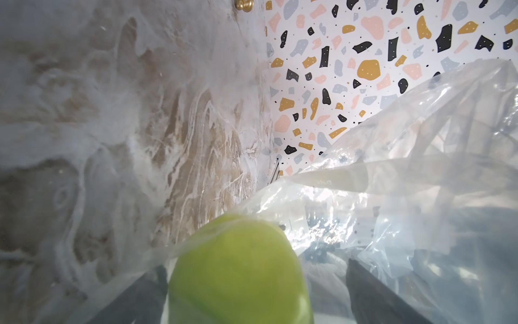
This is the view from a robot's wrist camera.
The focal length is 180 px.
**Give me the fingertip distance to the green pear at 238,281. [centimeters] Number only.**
2.2

